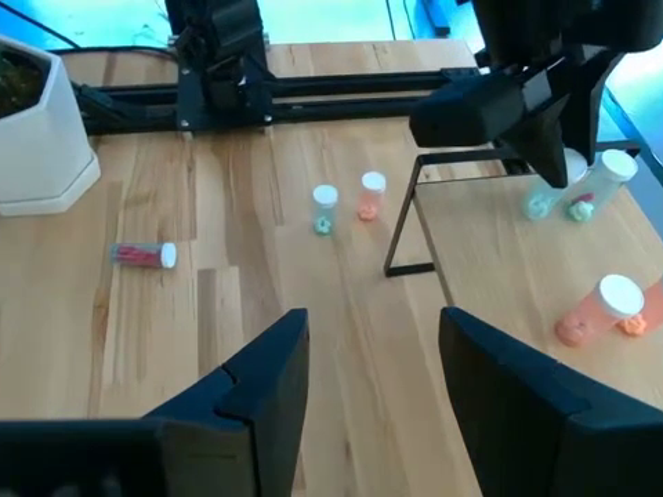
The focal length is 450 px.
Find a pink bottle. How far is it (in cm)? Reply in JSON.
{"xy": [611, 304], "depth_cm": 26.3}
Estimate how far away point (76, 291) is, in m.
0.457
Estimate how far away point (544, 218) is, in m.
0.371
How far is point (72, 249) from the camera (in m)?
0.483
